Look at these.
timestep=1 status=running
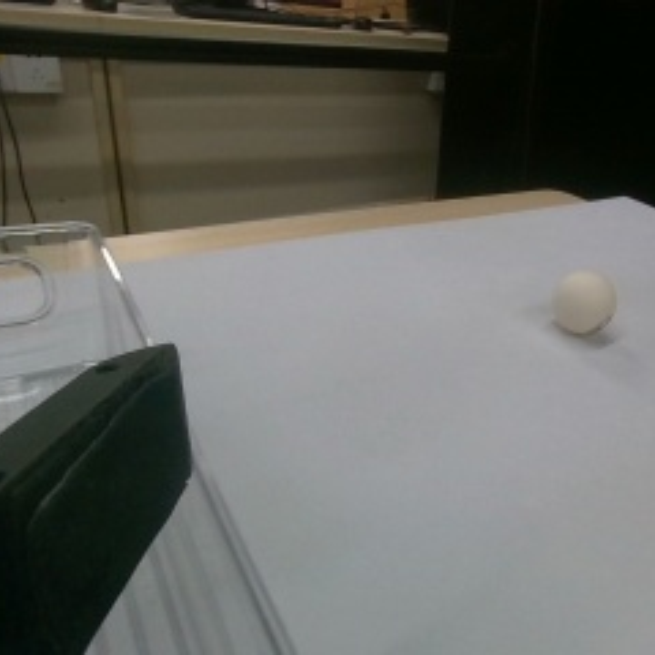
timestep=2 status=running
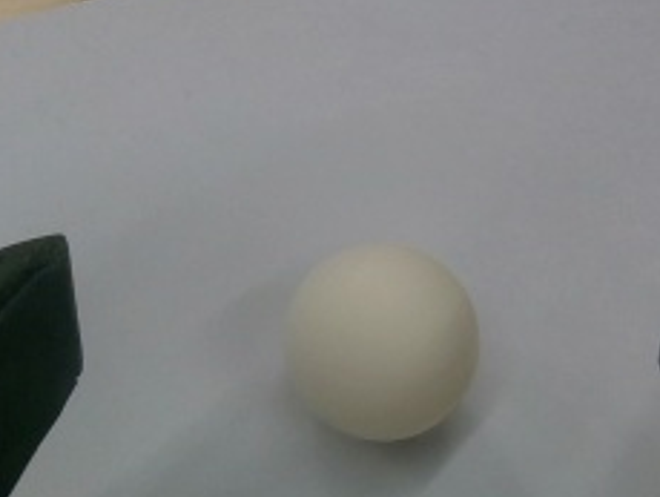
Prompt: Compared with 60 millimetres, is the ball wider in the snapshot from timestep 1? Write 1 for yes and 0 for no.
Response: 0

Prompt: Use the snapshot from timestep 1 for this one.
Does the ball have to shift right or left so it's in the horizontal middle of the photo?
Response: left

